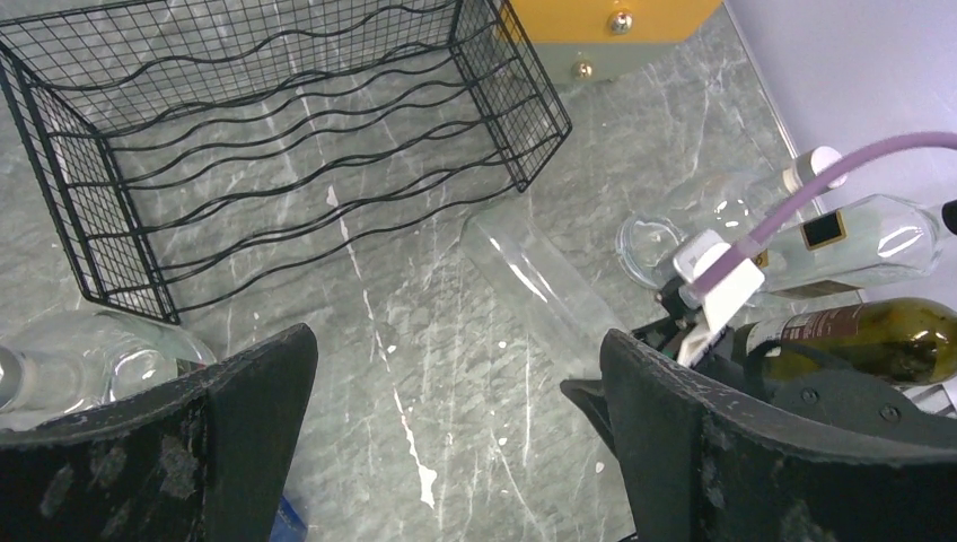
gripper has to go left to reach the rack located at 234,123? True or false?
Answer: true
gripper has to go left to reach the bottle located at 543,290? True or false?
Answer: false
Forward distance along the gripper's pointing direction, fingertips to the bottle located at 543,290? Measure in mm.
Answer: 240 millimeters
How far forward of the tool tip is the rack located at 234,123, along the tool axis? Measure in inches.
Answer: 13.5 inches
